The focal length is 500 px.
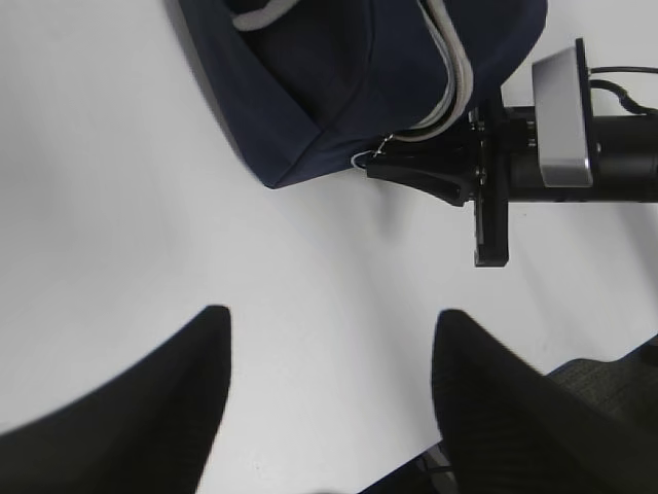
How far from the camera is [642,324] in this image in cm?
49.3

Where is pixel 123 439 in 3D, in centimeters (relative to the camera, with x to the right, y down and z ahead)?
(-2.6, 2.6, 6.4)

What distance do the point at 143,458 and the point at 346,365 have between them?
1.098 feet

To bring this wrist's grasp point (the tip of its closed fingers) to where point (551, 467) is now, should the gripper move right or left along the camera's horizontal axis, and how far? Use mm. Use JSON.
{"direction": "right", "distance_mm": 27}

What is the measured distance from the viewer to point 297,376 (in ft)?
1.244

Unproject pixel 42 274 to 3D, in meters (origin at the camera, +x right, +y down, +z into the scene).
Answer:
(-0.189, 0.029, 0.336)

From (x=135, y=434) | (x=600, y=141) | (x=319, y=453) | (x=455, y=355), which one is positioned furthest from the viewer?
(x=319, y=453)

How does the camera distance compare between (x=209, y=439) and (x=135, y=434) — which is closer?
(x=135, y=434)

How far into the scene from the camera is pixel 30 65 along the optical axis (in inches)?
14.01

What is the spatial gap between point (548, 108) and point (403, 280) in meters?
0.200

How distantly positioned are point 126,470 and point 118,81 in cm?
36.4

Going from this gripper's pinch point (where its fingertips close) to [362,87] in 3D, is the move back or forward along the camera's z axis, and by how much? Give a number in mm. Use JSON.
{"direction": "forward", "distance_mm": 122}

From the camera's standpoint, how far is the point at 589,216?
496mm

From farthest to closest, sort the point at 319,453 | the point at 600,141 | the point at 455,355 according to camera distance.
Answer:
1. the point at 319,453
2. the point at 600,141
3. the point at 455,355

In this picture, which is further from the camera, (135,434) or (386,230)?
(386,230)

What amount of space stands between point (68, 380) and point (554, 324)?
1.297ft

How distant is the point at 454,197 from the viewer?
0.315m

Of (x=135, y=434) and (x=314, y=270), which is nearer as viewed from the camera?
(x=135, y=434)

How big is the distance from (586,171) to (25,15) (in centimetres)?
37.8

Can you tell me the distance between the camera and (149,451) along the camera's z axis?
71 mm

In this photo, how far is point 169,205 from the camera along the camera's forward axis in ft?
1.214

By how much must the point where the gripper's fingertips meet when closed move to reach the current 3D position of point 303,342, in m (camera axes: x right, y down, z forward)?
(-0.022, 0.054, 0.265)

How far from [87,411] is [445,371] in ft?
0.241

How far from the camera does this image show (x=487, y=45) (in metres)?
0.254

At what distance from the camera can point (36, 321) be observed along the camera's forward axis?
0.331m

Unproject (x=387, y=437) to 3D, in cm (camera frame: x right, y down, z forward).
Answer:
(4.5, 16.0, 39.3)

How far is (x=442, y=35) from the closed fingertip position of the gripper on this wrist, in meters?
0.182
